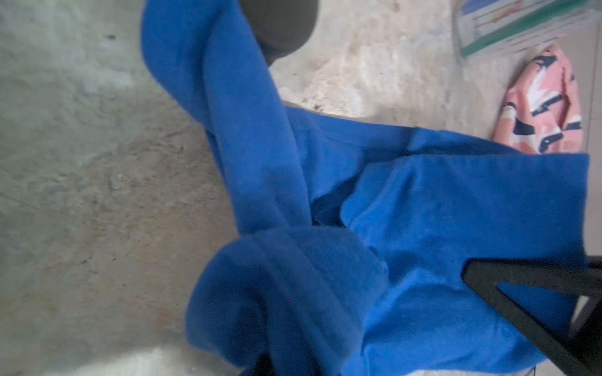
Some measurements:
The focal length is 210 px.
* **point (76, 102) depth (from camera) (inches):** 3.2
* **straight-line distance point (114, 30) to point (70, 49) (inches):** 0.7
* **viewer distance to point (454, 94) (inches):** 8.6
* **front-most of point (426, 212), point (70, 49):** point (70, 49)
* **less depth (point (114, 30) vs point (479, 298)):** point (114, 30)
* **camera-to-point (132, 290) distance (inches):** 3.7
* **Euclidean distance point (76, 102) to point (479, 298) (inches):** 9.4
